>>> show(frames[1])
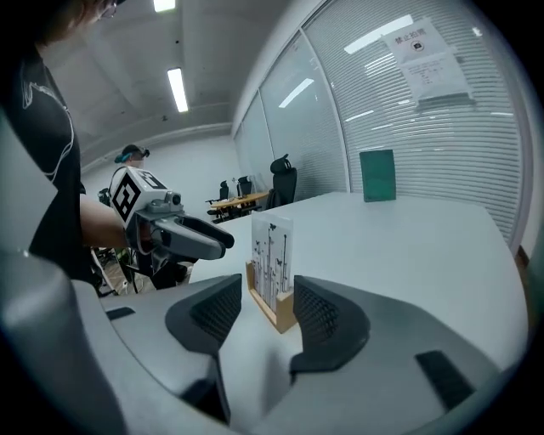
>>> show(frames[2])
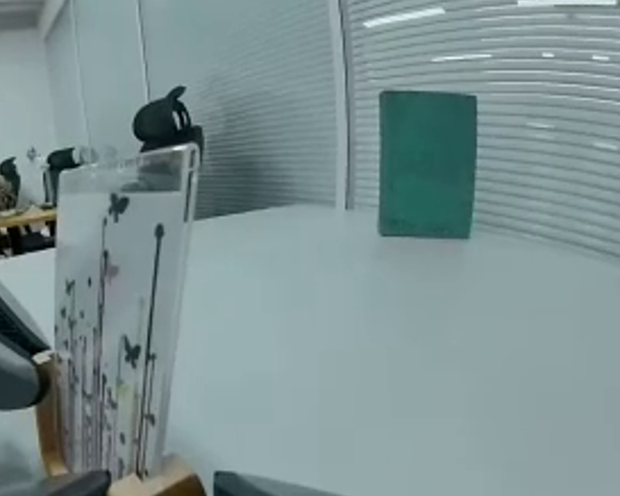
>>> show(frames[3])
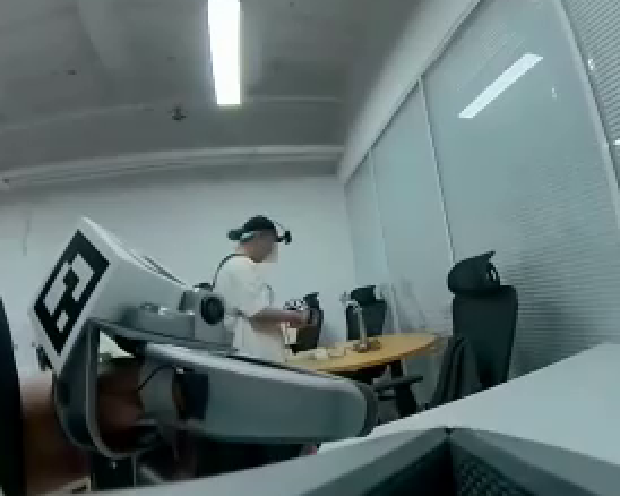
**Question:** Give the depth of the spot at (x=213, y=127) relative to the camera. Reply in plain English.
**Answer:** 3.96 m.

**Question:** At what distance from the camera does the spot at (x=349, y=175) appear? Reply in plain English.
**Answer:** 3.91 m or so.

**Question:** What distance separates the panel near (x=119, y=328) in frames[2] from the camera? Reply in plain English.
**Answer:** 0.09 m, roughly.

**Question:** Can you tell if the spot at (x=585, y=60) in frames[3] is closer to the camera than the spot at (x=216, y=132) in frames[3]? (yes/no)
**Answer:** Yes.

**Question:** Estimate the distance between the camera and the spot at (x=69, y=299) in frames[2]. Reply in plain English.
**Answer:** I'd estimate 0.10 m.

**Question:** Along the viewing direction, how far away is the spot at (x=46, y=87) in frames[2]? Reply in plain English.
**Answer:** I'd say 2.85 m.

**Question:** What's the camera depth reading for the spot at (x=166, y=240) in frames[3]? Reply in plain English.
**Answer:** I'd say 4.10 m.

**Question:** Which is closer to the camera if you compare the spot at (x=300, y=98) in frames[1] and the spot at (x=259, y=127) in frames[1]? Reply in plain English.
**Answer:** The spot at (x=300, y=98) in frames[1], by the look of it.

